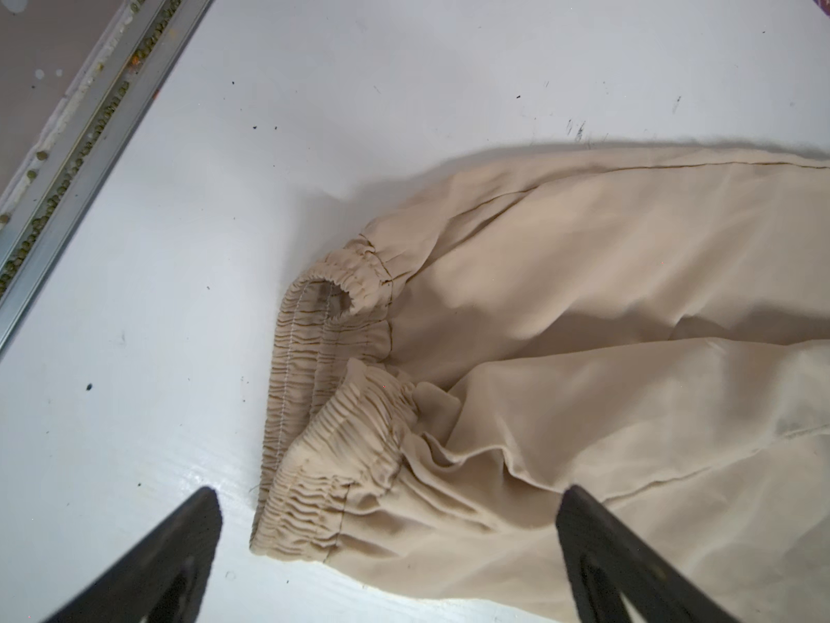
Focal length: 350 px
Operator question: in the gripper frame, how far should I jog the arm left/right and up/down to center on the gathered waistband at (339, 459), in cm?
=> Left: 1.9 cm, down: 3.4 cm.
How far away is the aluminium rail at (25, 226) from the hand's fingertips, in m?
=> About 0.278 m.
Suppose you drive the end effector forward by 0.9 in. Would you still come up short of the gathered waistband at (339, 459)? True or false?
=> True.
